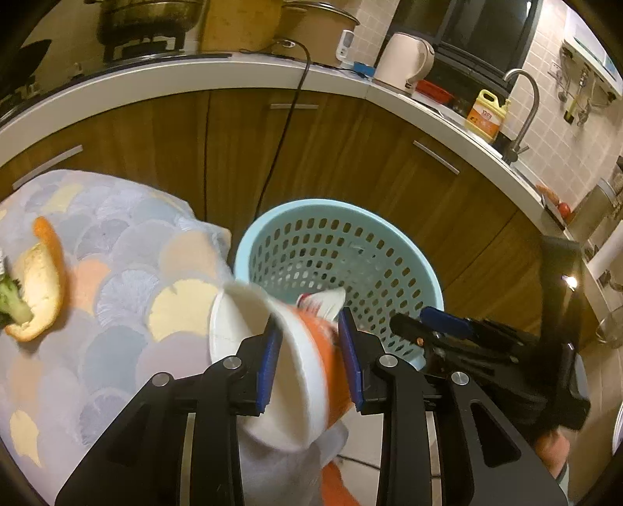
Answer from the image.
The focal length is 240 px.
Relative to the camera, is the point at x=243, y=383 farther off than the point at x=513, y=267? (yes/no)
no
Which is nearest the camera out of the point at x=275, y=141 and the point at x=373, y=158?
point at x=275, y=141
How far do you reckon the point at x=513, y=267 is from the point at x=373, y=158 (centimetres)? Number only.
50.9
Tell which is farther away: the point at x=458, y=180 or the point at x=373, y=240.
point at x=458, y=180
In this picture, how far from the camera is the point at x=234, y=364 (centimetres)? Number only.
7.5
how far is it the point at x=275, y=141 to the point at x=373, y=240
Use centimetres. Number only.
32.8
